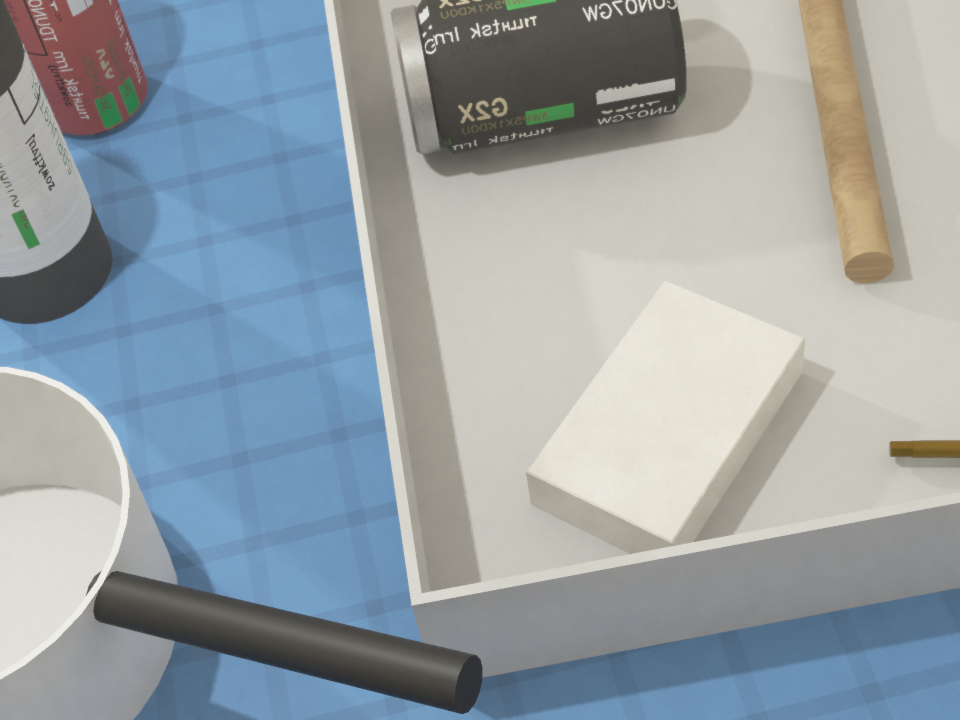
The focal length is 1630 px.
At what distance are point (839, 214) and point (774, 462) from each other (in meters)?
0.146

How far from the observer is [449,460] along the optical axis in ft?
2.604

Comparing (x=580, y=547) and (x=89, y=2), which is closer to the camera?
(x=580, y=547)

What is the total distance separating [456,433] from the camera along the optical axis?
803 mm

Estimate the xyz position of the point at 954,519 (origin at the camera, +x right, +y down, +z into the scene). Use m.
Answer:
(0.198, 0.067, 0.678)

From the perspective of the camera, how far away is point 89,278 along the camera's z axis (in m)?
0.877

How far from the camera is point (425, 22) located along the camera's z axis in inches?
33.91

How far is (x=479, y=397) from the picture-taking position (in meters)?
0.815

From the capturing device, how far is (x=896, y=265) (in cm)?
83.8

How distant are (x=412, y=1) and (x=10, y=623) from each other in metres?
0.455

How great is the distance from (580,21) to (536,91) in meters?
0.043

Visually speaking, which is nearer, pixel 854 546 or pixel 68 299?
pixel 854 546

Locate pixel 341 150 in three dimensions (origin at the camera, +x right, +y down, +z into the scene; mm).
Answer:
(-80, -120, 934)

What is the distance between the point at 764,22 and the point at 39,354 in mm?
456

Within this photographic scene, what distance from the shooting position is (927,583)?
0.720 meters

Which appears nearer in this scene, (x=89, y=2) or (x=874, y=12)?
(x=89, y=2)

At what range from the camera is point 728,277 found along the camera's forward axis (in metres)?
0.845
